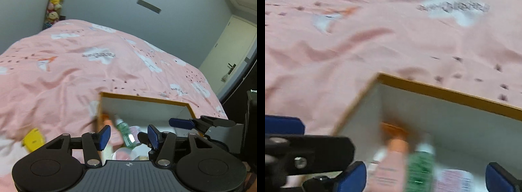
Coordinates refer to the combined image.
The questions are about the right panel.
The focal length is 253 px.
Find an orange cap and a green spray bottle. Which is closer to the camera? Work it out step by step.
Orange cap: pixel (397, 144), depth ≈ 32.1 cm
Green spray bottle: pixel (419, 182), depth ≈ 27.3 cm
Depths: 27.3 < 32.1
Answer: green spray bottle
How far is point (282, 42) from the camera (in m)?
0.386
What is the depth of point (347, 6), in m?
0.554
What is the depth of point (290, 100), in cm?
33.7
